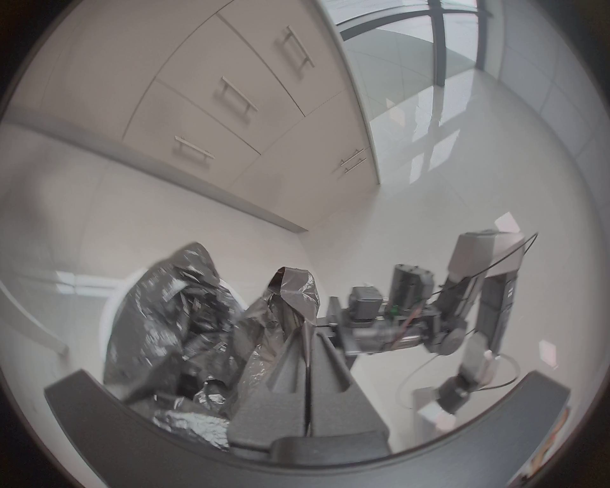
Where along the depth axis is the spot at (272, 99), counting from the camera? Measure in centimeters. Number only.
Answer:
41.6
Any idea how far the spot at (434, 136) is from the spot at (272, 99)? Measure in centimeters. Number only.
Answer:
129.1
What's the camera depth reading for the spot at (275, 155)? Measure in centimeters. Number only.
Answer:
62.1
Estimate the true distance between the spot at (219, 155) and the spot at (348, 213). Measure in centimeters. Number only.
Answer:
94.4
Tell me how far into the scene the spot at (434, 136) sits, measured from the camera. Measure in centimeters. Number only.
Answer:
93.2
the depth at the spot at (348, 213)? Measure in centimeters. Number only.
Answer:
120.8
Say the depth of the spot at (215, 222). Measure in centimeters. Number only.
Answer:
66.9
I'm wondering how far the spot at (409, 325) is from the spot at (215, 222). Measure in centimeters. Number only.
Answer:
75.2
